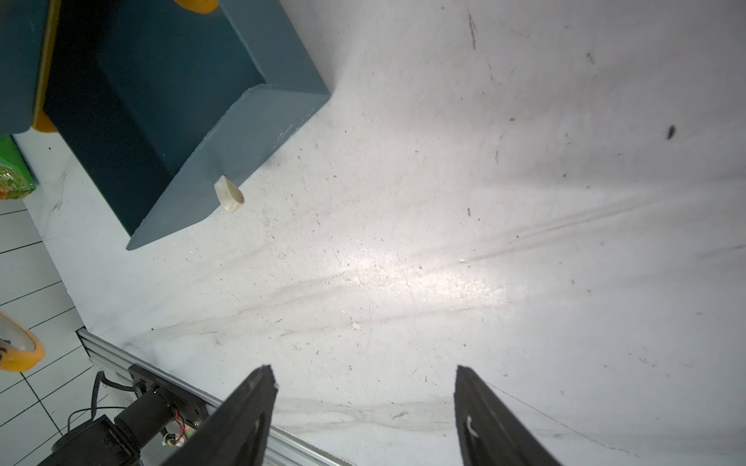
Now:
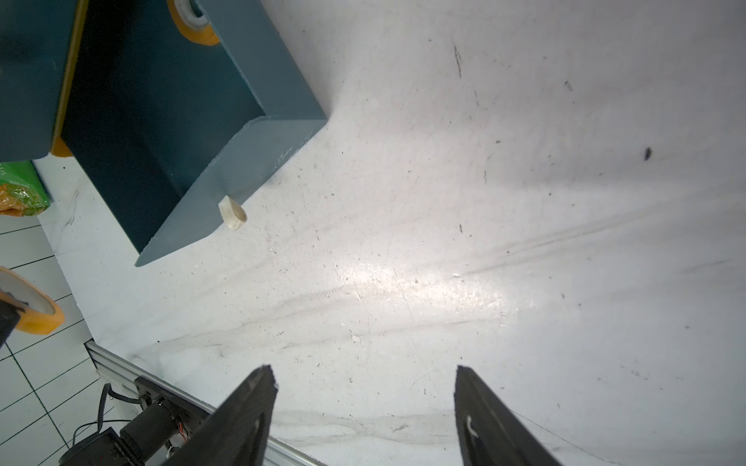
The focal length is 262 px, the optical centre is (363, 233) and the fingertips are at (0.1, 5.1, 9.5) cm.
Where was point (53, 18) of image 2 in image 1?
out of view
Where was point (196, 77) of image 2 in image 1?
[190, 47]
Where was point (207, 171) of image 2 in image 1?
[202, 146]
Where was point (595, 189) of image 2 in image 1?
[611, 171]
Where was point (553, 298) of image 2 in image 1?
[562, 284]
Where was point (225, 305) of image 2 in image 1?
[222, 292]
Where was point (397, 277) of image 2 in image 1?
[401, 262]
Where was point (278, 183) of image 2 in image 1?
[276, 164]
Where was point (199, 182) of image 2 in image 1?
[192, 159]
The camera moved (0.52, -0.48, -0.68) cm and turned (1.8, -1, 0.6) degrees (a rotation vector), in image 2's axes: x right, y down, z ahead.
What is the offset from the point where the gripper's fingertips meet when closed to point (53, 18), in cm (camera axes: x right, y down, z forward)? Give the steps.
Same point in image 1: out of view, so can't triangulate
Depth ≈ 13.6 cm
Right of the camera ≈ -16.2 cm
Down from the camera ≈ -10.5 cm
From the fingertips = (right, down, depth) - fingertips = (-16.2, -10.5, 13.6) - (0.1, 5.1, 9.5) = (-16.3, -15.6, 4.1) cm
Is that point where the fingertips would close? no
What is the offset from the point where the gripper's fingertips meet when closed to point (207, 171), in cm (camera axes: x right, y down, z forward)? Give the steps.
Same point in image 1: (202, 146)
Lens distortion: small
With the camera's turn undone = (202, 146) rotated by (-1.8, 1, -0.6) degrees = (209, 158)
Parallax in y = 158 - 171 = -13 px
Pixels from centre = 158 - 233 = -75 px
Depth = (focal length × move down - pixels from centre × move ahead) / parallax = (262 × (-0.48) - (-75) × (-0.68)) / (-13) = (-125.76 - 51) / (-13) = -176.76 / (-13) = 13.6 cm
Right of the camera ≈ -8.1 cm
Down from the camera ≈ -3.0 cm
From the fingertips = (right, down, depth) - fingertips = (-8.1, -3.0, 13.6) - (0.1, 5.1, 9.5) = (-8.2, -8.1, 4.1) cm
Is that point where the fingertips would close? no
